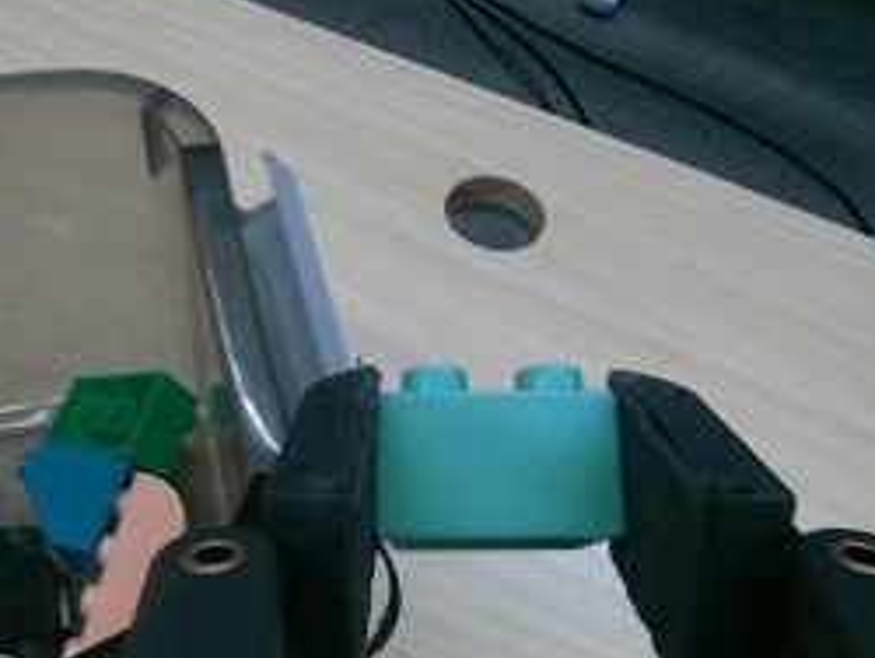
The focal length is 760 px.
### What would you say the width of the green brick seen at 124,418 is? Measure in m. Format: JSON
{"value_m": 0.030}

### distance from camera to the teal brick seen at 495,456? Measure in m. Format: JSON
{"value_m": 0.095}

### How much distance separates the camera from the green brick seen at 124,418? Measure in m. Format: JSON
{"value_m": 0.255}

